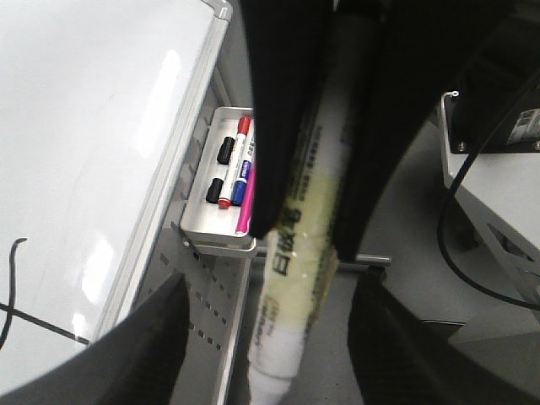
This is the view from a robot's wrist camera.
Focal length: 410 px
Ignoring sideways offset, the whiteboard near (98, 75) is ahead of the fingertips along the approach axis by 27.6 cm.
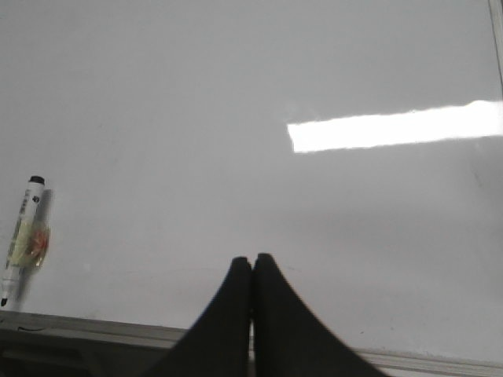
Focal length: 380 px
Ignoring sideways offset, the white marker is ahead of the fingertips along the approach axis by 24.8 cm.
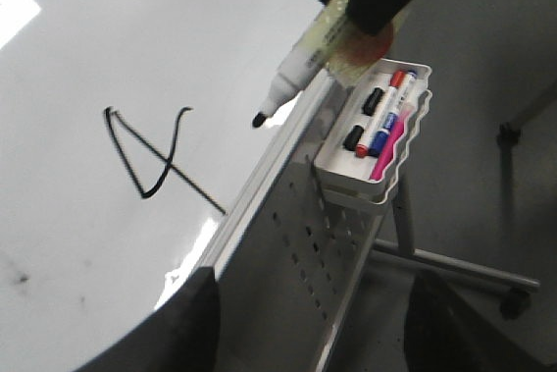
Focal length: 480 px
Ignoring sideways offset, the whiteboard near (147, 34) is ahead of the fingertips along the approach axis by 27.7 cm.
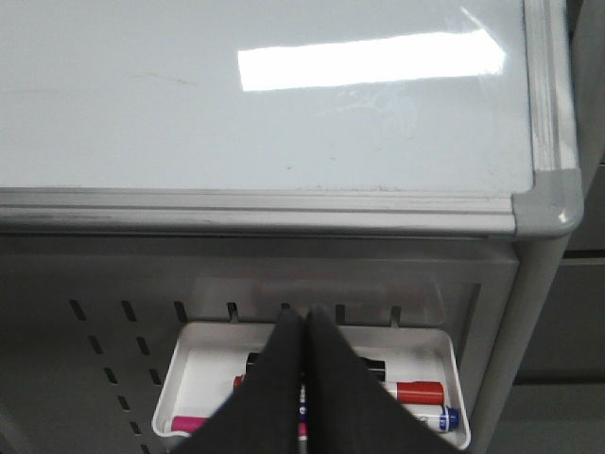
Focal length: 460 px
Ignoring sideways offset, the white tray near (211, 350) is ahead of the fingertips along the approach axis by 19.5 cm.
